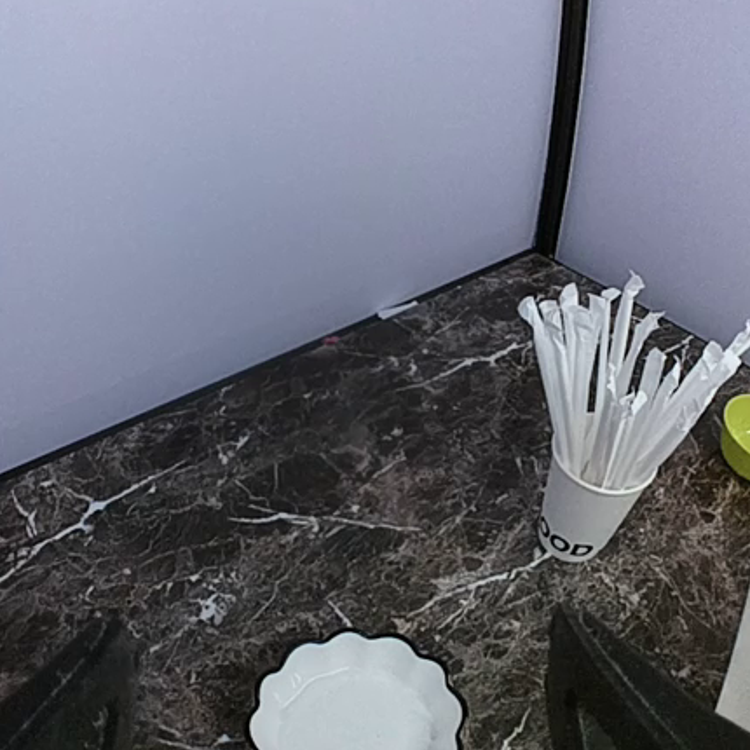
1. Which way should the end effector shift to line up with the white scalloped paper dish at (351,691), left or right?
right
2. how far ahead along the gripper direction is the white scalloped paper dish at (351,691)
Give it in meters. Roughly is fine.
around 0.17 m
